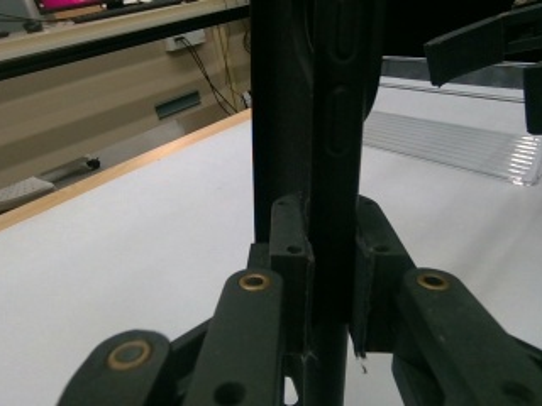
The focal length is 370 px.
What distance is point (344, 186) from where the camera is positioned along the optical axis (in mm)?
81

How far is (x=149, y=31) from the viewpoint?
1106mm

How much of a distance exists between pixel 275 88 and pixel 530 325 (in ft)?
0.632

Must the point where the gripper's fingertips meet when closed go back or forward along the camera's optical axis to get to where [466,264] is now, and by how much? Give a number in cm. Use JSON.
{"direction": "forward", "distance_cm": 12.4}

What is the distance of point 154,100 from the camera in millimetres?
1523

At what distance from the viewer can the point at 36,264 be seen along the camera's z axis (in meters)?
0.324

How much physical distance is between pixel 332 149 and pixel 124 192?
0.381m

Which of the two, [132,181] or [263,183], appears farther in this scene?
[132,181]

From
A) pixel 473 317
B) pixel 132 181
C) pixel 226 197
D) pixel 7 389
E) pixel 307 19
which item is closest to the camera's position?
pixel 473 317

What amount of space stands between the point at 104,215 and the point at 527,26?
0.373 metres

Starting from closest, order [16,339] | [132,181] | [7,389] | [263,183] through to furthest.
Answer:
1. [263,183]
2. [7,389]
3. [16,339]
4. [132,181]

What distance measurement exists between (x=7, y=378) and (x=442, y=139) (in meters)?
0.387

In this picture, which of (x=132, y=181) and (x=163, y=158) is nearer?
(x=132, y=181)

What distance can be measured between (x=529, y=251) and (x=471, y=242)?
1.38 inches

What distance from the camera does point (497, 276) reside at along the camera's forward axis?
0.225 m

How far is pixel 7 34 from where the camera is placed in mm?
1321

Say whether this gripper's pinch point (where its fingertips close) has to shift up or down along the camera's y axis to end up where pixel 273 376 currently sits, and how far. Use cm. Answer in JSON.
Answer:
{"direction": "down", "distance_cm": 1.6}

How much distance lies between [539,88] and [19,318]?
1.089 ft

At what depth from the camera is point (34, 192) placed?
1769 millimetres

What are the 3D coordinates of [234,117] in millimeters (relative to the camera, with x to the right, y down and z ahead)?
(-60, -143, 618)

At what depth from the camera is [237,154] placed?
1.476 feet

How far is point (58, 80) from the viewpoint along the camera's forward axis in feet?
4.198

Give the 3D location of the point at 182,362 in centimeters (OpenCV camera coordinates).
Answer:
(-1.6, 2.8, 6.6)

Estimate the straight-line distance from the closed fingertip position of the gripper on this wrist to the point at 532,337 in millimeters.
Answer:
158

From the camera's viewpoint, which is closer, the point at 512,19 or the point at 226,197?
the point at 512,19

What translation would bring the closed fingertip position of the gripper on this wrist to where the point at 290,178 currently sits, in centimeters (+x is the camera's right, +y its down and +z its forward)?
(-0.8, -1.6, 0.9)

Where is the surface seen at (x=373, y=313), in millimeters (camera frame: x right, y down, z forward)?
(22, 24, 78)
